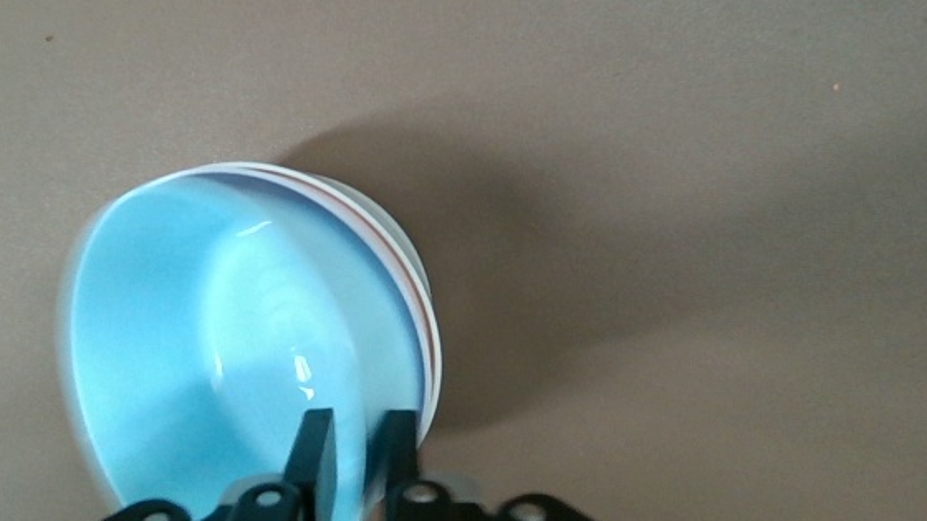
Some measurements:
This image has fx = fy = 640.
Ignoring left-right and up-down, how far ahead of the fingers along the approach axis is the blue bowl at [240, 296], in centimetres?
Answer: approx. 5.2 cm
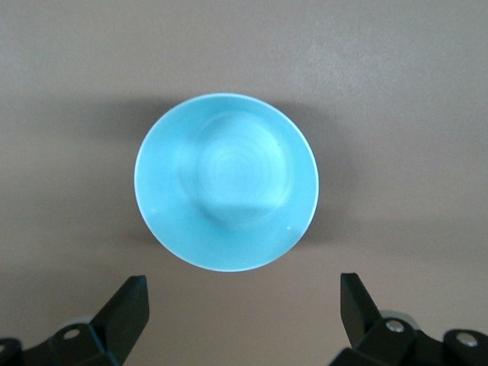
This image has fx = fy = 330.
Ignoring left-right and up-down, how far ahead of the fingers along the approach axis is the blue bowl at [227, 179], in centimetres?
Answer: approx. 9.6 cm
